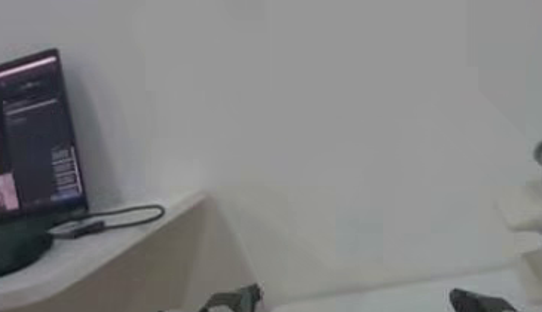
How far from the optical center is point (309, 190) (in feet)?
2.38

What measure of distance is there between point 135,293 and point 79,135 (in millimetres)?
272

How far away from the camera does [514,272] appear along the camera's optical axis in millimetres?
622

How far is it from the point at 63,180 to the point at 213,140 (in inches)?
9.36

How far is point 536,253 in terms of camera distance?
359mm

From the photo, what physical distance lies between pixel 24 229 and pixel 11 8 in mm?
403

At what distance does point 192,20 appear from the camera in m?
0.74

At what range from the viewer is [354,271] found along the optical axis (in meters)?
0.73

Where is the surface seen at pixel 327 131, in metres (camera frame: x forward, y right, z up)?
(0.703, 0.083, 0.035)

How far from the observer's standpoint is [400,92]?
2.177 ft

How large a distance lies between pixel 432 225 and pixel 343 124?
0.19m

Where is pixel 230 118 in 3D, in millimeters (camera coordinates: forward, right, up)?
(743, -56, 55)

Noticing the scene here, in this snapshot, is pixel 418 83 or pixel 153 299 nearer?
pixel 418 83

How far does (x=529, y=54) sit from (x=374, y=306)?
399mm

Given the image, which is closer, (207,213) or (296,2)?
(296,2)

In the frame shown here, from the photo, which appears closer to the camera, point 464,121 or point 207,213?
point 464,121

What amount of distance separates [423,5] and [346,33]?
110 mm

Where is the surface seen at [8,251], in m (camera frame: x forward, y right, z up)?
(0.535, -0.266, -0.099)

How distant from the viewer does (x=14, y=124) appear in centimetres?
81.3

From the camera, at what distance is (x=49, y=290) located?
469mm

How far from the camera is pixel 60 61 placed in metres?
0.79
